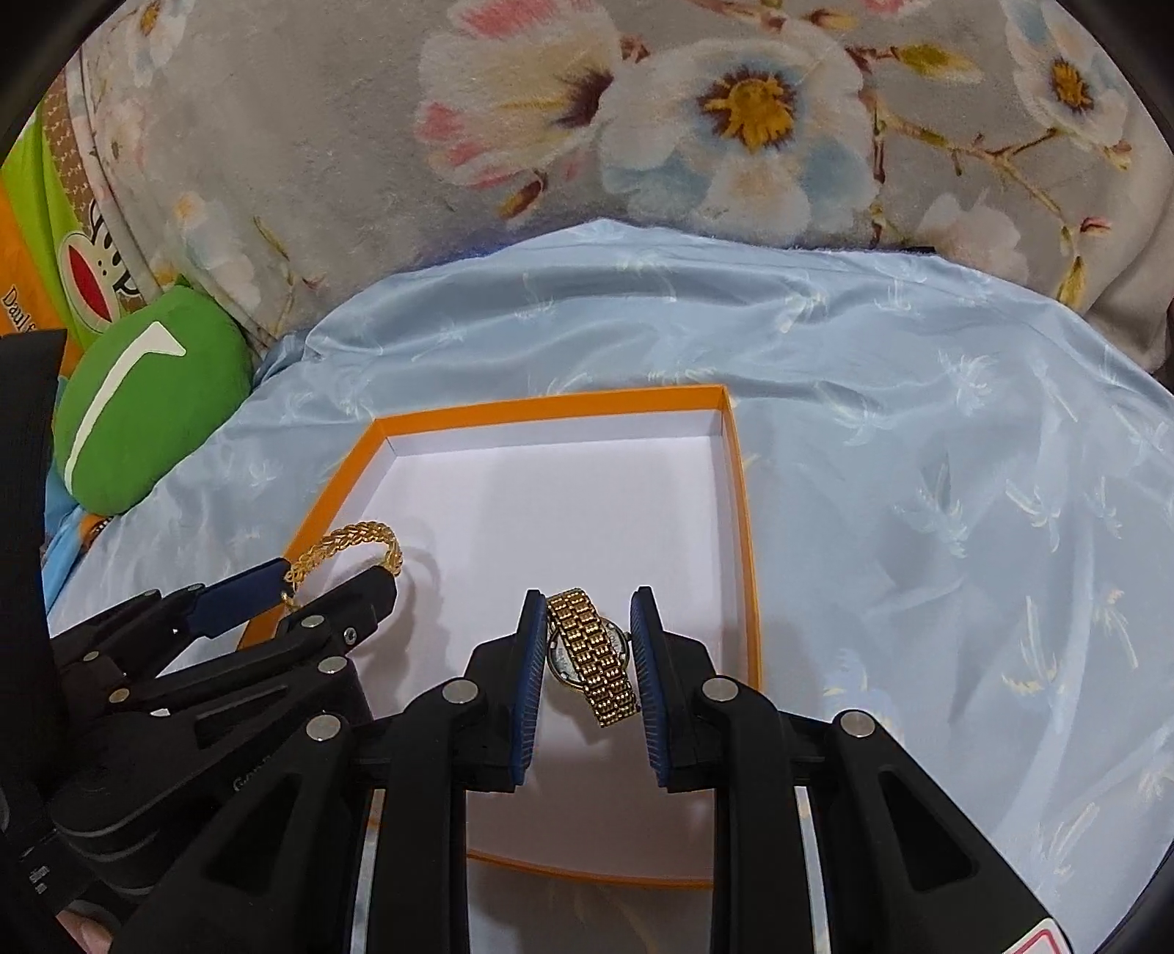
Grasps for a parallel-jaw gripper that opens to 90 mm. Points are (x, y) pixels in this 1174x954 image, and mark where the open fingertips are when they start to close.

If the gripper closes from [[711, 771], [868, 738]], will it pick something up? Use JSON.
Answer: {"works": false, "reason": "misses"}

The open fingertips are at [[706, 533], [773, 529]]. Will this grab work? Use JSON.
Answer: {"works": true}

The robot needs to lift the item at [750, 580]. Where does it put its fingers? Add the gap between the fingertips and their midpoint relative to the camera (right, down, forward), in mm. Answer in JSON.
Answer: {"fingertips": [[710, 587], [776, 585]], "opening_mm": 25, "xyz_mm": [57, 34, 160]}

